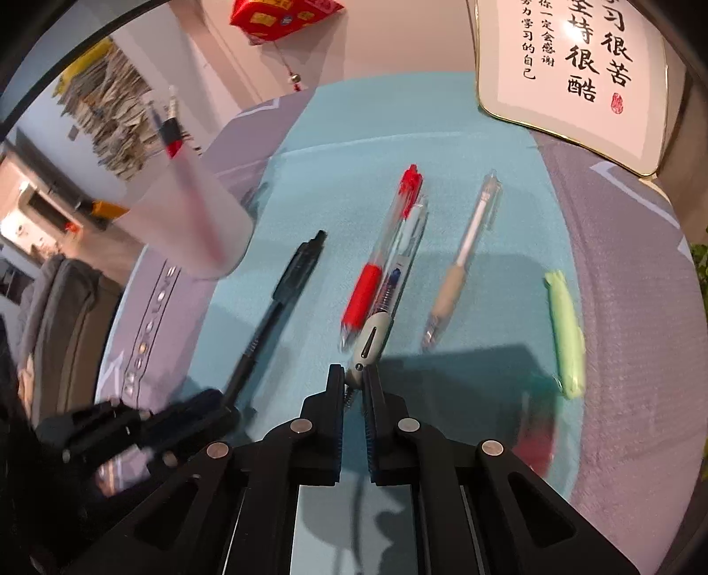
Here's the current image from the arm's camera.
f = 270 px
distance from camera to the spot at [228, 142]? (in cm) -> Maybe 31.5cm.
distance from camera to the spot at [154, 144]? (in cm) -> Maybe 76.0cm.
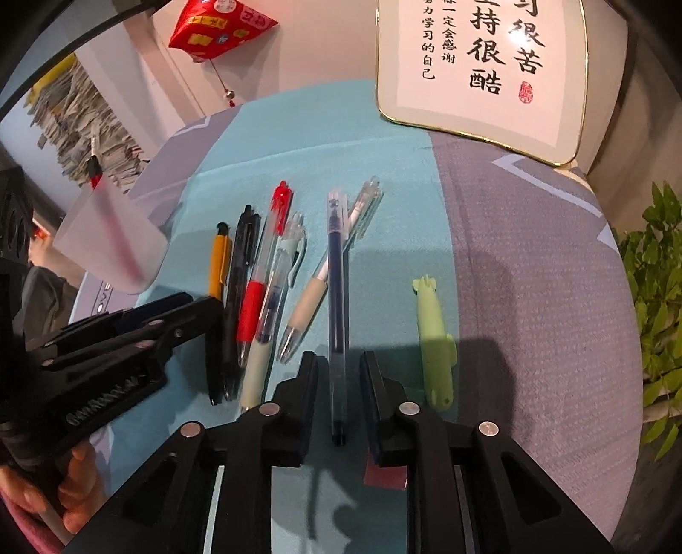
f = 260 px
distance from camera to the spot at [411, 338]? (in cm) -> Maybe 12.9cm.
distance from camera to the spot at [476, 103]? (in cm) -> Maybe 15.7cm.
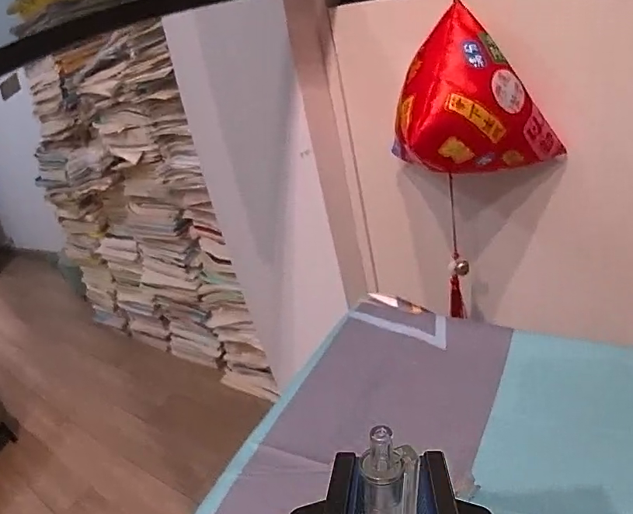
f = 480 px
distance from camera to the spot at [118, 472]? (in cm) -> Maybe 103.9cm.
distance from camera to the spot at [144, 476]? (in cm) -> Maybe 101.1cm.
